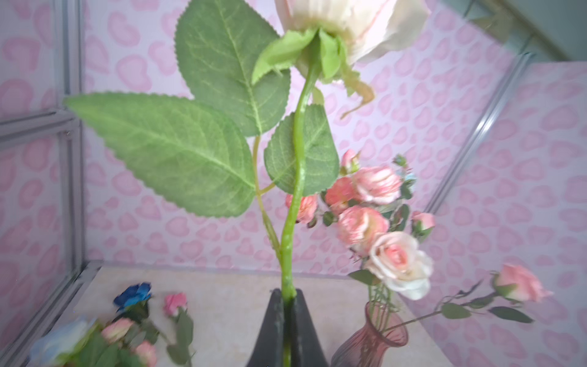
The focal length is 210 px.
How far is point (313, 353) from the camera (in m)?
0.060
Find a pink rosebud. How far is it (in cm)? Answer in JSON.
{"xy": [376, 181], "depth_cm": 29.4}
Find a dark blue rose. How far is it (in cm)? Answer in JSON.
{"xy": [135, 294], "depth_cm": 49.6}
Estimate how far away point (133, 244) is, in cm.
62.4
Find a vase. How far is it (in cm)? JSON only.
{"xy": [361, 352], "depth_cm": 47.5}
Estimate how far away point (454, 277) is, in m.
0.774
